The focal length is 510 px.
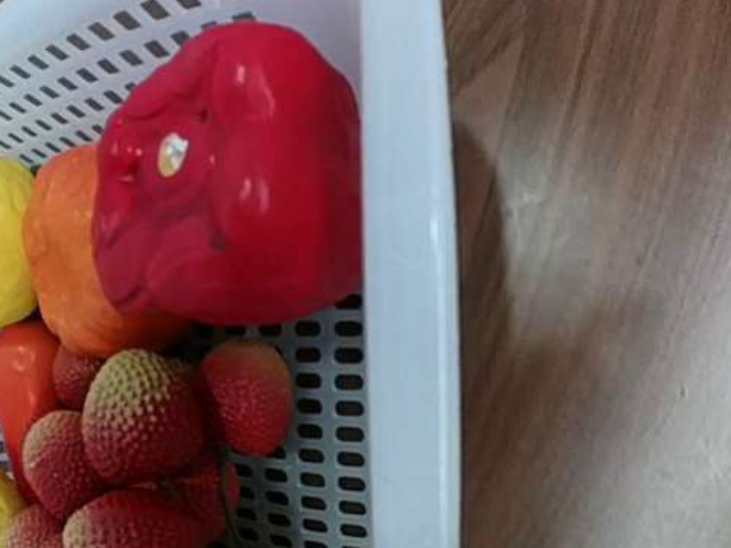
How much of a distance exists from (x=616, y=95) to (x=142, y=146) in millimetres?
151

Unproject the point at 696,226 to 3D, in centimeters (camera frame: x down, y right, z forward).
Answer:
(-1.8, 11.1, 14.7)

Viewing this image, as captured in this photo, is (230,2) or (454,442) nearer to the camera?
(454,442)

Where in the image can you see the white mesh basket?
(411,218)

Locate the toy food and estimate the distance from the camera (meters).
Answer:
[229,187], 0.095 meters

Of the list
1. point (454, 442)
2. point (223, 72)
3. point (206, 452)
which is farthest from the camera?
point (206, 452)

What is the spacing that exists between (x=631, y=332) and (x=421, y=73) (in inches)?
4.76

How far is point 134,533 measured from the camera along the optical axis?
11.1cm

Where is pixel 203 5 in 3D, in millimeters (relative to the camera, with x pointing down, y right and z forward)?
(-69, -43, 116)

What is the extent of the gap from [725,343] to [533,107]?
0.106 m

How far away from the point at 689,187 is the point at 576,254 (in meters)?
0.047

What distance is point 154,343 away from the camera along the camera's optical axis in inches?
6.06

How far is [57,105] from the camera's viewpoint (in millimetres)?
152

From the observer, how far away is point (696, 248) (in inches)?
5.76

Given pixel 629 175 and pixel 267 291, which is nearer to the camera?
pixel 267 291

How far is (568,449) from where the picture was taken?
0.156 meters

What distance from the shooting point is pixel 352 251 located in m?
0.105

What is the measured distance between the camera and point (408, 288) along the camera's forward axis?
0.240 feet

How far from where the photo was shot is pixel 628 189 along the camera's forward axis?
156 millimetres
